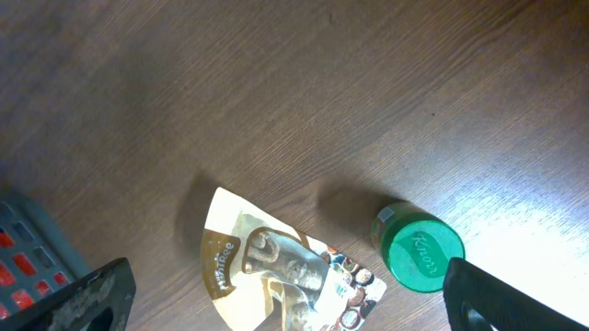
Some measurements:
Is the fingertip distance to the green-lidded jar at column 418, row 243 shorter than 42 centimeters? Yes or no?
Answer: yes
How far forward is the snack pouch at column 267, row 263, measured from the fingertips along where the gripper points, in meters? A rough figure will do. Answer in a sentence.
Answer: Along the tool axis, the snack pouch at column 267, row 263 sits beyond the tool tip by 0.17 meters.
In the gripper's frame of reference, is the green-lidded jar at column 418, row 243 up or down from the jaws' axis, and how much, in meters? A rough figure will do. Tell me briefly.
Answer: It's 0.10 meters down.
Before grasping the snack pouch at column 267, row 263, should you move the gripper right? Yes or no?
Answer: no
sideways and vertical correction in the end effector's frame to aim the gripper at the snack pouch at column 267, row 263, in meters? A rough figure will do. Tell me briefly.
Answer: Move the gripper 0.03 meters left and 0.15 meters down.
